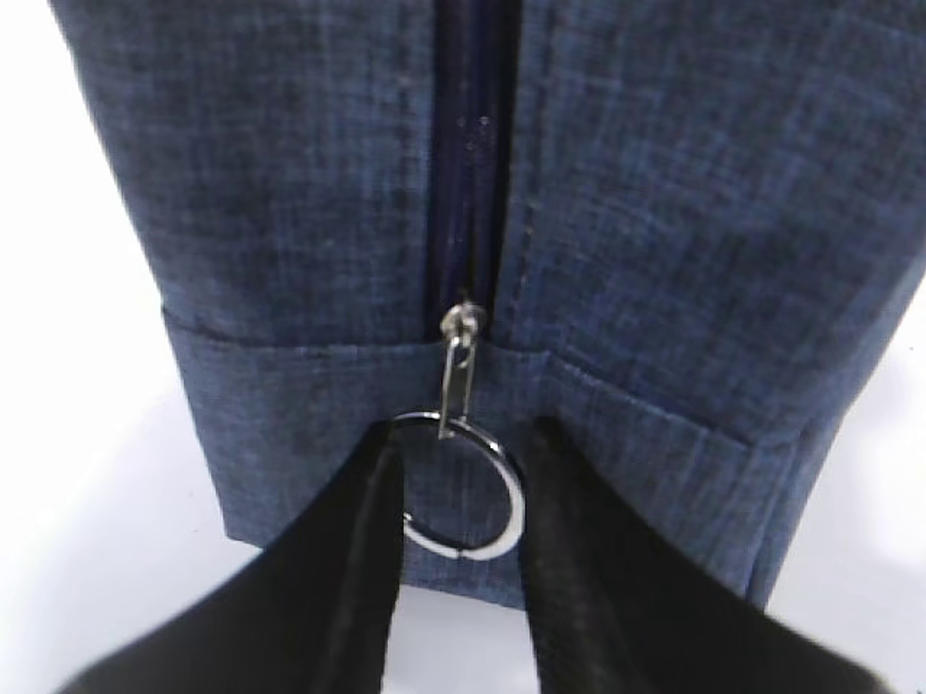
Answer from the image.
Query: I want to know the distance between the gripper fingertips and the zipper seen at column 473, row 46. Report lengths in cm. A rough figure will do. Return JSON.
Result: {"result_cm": 7}
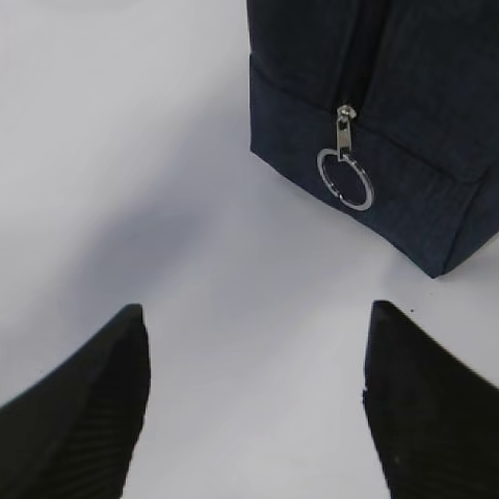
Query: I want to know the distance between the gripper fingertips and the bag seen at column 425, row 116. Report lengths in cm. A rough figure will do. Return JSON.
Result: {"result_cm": 10}
